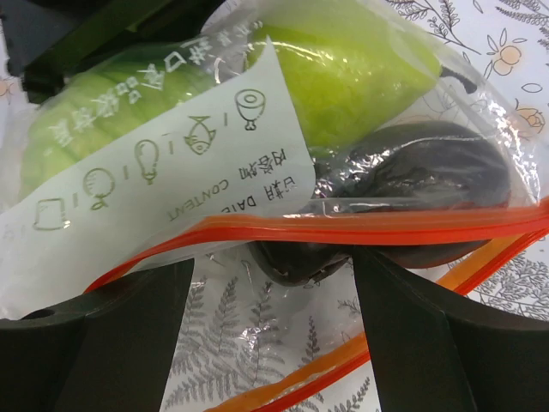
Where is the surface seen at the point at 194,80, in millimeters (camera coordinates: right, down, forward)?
(-25, -40, 103)

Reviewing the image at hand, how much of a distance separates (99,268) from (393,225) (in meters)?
0.097

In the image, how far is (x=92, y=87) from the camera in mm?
106

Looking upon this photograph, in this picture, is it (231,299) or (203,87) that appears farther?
(231,299)

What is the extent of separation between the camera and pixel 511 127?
0.579ft

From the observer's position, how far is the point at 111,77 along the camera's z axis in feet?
0.345

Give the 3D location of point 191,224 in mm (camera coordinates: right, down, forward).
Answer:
(-26, 5, 107)

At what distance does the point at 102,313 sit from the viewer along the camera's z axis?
0.075 meters

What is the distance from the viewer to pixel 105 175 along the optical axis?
0.101 metres

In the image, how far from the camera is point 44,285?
0.334 feet

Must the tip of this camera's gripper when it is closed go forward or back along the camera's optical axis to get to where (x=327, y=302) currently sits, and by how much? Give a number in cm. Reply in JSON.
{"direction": "forward", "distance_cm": 3.3}

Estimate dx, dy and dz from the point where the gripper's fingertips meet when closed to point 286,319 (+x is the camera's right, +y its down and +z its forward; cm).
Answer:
(0.8, 4.1, 3.4)

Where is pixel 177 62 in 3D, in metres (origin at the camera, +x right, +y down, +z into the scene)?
(-0.030, -0.046, 0.105)

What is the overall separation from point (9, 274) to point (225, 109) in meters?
0.083

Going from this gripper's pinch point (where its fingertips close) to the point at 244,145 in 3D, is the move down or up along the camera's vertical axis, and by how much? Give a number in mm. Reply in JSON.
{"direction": "up", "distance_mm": 39}

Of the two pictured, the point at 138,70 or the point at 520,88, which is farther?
the point at 520,88

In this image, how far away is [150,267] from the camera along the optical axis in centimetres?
11.0

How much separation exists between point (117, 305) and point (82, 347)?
0.016 m

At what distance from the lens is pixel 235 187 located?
4.21 inches

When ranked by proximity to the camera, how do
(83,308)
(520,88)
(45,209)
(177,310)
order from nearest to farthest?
(83,308) < (45,209) < (177,310) < (520,88)

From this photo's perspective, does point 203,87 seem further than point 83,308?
Yes

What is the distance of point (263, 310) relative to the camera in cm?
18.6

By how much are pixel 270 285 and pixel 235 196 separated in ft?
0.301

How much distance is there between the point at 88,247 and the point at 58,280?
0.013 m

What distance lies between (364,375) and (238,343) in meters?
0.069

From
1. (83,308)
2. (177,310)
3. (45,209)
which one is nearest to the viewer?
(83,308)

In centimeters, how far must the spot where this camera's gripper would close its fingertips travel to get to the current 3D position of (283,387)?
8.3
